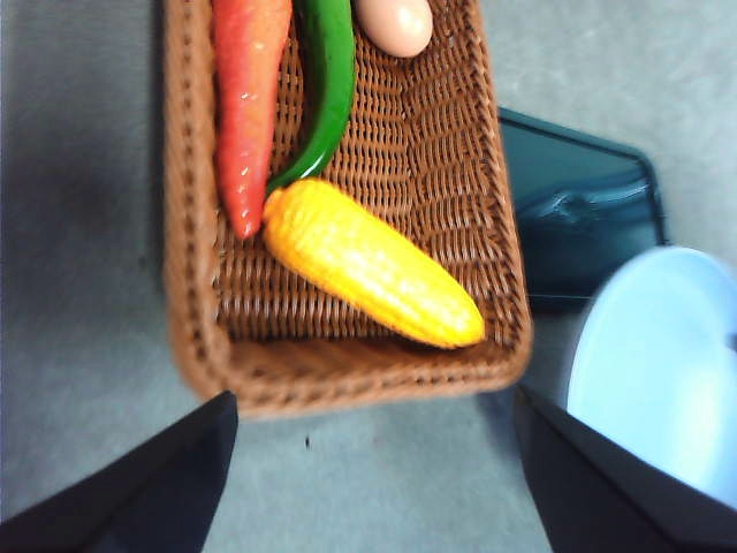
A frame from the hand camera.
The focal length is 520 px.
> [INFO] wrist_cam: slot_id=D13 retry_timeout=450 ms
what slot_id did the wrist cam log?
D13
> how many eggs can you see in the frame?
Just one
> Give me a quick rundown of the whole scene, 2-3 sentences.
A brown woven basket on a grey surface holds play-food-looking items: a yellow corn cob, a long red-orange vegetable, a long green one and a pinkish egg. To the right there's a dark teal glossy object and a pale blue round item, partly out of frame. Dark gripper fingers show at the bottom corners.
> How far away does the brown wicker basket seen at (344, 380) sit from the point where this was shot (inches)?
about 9.1 in
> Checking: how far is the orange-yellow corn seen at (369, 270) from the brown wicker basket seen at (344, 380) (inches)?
about 2.3 in
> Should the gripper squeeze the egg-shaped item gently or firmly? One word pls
Gently
